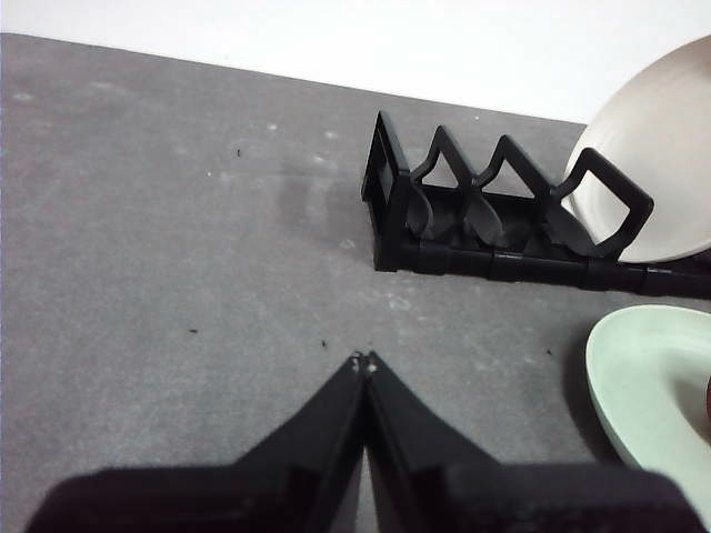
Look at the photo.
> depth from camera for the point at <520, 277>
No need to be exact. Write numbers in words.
thirty-eight centimetres
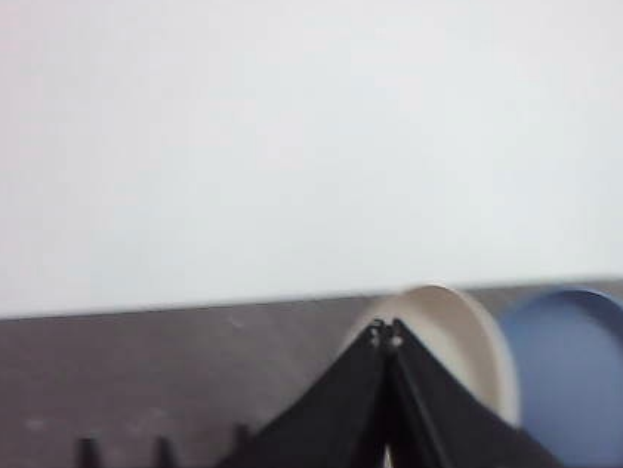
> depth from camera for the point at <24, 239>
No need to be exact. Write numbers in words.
seventy-six centimetres
